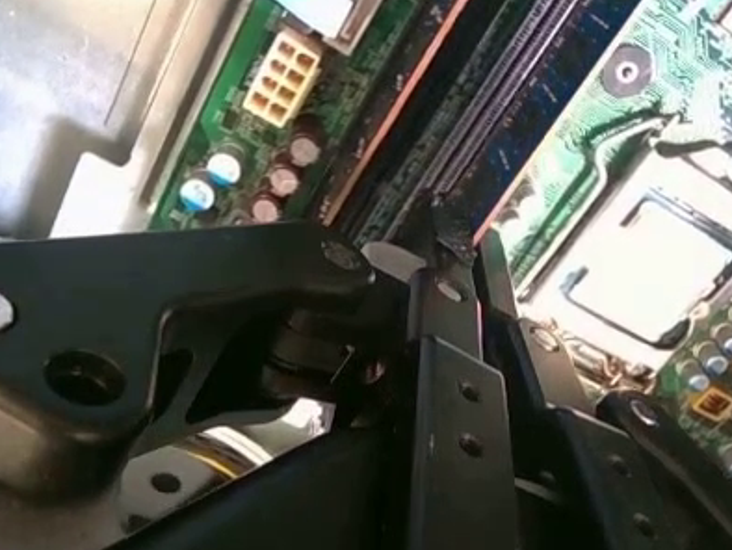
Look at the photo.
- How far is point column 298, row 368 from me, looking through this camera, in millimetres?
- 107mm
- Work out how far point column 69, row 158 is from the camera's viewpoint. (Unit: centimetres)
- 20.2cm
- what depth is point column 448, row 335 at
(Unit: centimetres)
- 10.9cm
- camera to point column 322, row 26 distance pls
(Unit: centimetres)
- 14.4cm
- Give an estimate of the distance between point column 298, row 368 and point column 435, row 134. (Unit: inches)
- 3.2in
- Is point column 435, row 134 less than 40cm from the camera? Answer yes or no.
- yes
